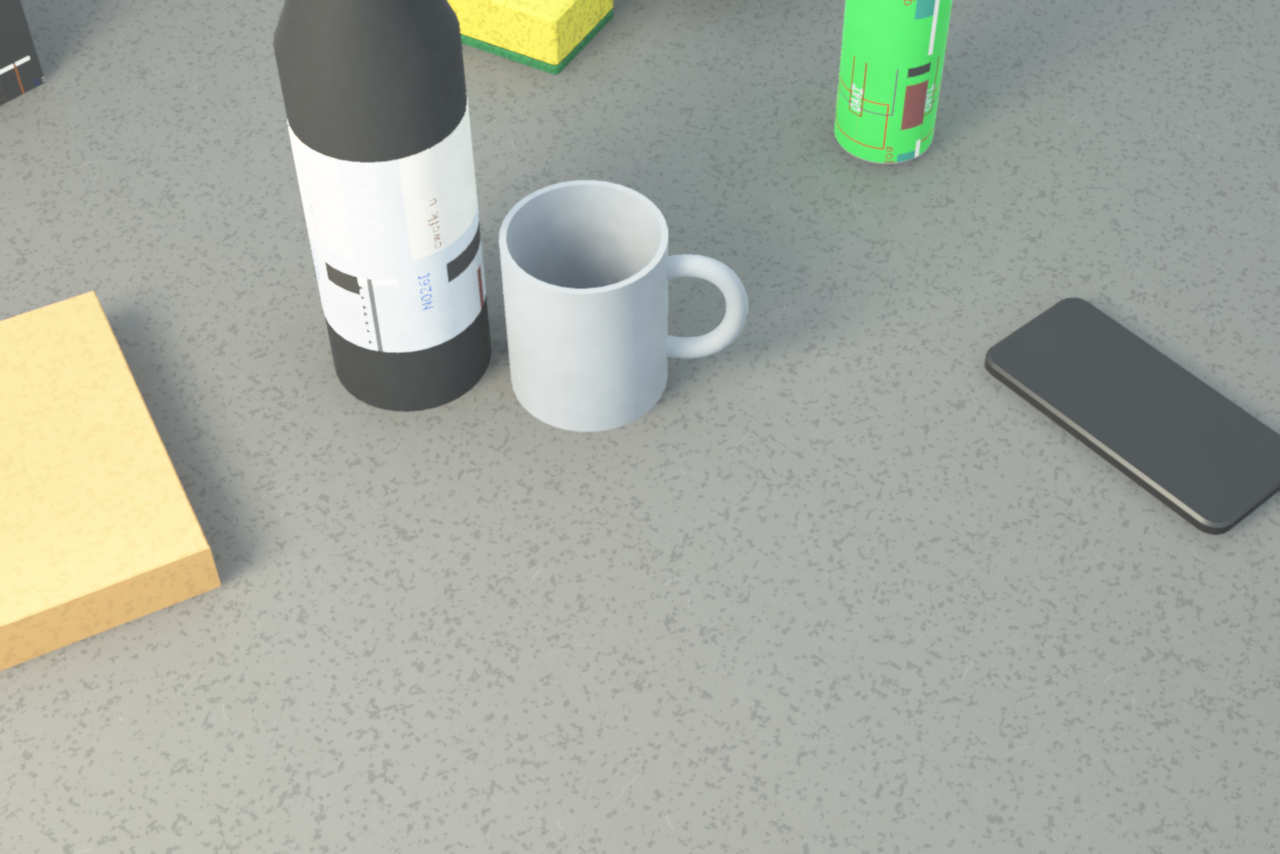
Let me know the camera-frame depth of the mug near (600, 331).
Roughly 0.796 metres
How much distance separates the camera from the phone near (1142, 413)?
Roughly 0.837 metres
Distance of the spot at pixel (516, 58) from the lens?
Roughly 1.030 metres
